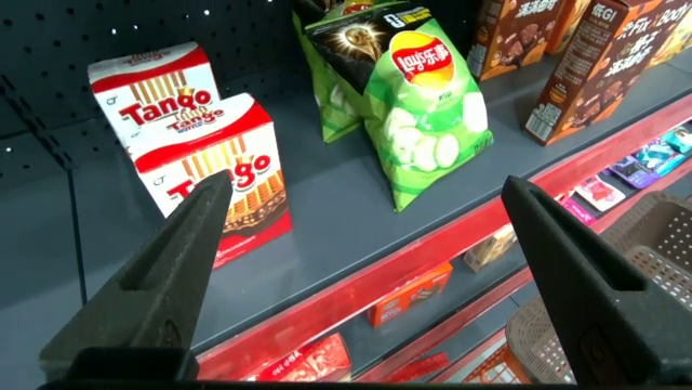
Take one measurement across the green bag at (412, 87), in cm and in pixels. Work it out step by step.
Real span ≈ 12.3 cm
Edge pixels: (361, 114), (464, 61)
Apparent span = √((464 - 361)² + (114 - 61)²) = 116 px
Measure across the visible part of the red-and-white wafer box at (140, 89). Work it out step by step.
Real span ≈ 10.0 cm
Edge pixels: (103, 109), (206, 56)
Apparent span = √((206 - 103)² + (109 - 56)²) = 116 px
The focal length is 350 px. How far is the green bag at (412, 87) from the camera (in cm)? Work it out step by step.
Depth = focal length × real span / apparent span = 350 × 12.3 / 116 = 37.1 cm
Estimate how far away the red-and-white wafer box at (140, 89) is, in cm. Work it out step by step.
Depth = focal length × real span / apparent span = 350 × 10.0 / 116 = 30.2 cm
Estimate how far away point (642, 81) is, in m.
0.529
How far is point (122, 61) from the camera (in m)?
0.314
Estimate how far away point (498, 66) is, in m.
0.534
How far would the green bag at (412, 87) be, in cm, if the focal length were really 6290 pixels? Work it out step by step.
Depth = focal length × real span / apparent span = 6290 × 12.3 / 116 = 667.0 cm
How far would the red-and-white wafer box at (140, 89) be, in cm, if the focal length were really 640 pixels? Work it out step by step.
Depth = focal length × real span / apparent span = 640 × 10.0 / 116 = 55.2 cm
